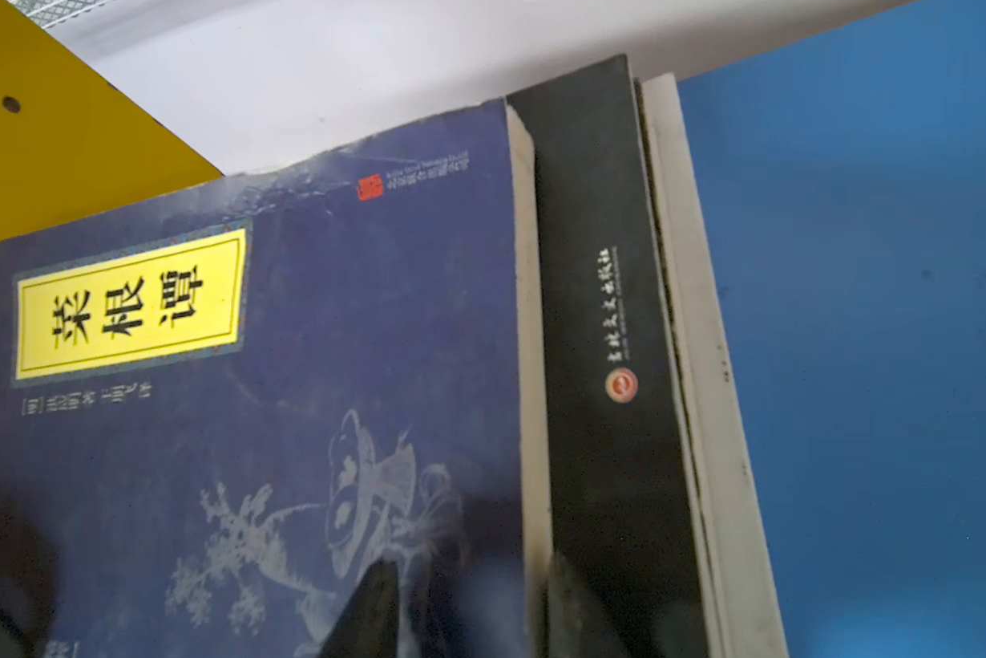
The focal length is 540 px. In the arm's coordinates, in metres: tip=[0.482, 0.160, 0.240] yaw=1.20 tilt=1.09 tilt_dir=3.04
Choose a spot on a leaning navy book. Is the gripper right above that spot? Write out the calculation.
Leaning navy book: pixel (274, 444)
Going straight down, the gripper lands at: (461, 593)
Gap right in the image ≈ -0.043 m
Gap up in the image ≈ 0.028 m
Image right, in the arm's axes = (cos(yaw), sin(yaw)) = (cos(1.20), sin(1.20)) = (0.362, 0.932)
Image up, in the arm's axes = (-sin(yaw), cos(yaw)) = (-0.932, 0.362)
Move = gap right × image right + gap up × image up = -0.043 × (0.362, 0.932) + 0.028 × (-0.932, 0.362) = (-0.042, -0.030) m
New position = tip + move = (0.482, 0.160) + (-0.042, -0.030) = (0.440, 0.130) m
Distance to move = √((-0.042)² + (-0.030)²) = 0.052 m
Lined up (within 0.02 m)? 0.052 ≥ 0.02, so no
